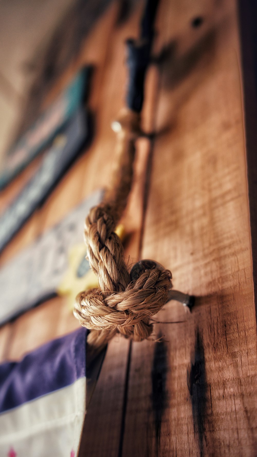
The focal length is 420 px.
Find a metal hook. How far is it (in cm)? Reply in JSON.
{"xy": [171, 292], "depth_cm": 30.3}
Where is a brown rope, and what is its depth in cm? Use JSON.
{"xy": [110, 262], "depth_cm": 28.2}
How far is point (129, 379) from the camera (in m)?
0.342
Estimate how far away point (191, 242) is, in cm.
36.2
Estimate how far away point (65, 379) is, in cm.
32.1
